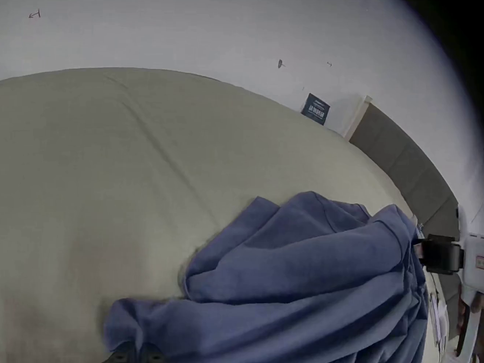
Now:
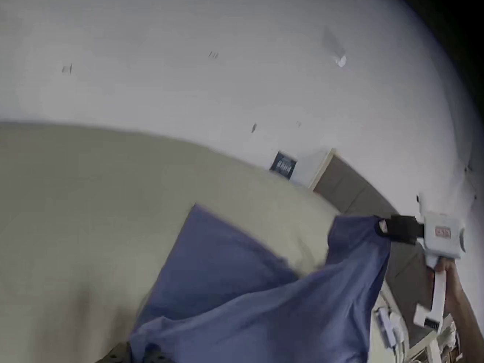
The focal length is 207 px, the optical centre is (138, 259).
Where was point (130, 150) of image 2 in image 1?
[126, 81]
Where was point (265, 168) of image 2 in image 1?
[296, 112]
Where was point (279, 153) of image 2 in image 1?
[311, 96]
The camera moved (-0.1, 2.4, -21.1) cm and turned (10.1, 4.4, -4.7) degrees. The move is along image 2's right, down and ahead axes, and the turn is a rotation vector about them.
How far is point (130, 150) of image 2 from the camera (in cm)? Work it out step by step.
In image 1: (126, 81)
Lens distortion: too large to triangulate
Estimated depth ≈ 64.4 cm
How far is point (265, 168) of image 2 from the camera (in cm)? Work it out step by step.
In image 1: (296, 112)
Lens distortion: too large to triangulate
Estimated depth ≈ 99.7 cm
